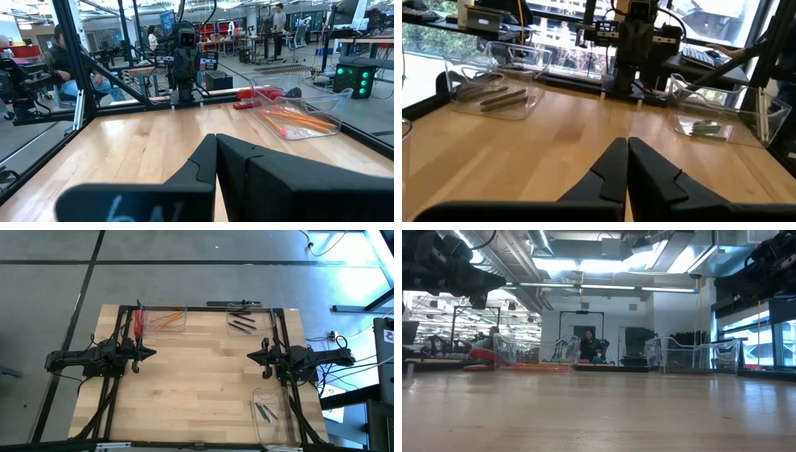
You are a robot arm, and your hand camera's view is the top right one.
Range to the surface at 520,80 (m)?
0.593 m.
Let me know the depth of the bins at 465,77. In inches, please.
22.1 in.
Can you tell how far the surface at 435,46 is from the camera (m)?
2.945 m.
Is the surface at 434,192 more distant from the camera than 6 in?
Yes.
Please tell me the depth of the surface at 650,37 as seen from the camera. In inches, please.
21.5 in.
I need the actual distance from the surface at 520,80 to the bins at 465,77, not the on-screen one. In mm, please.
114 mm.
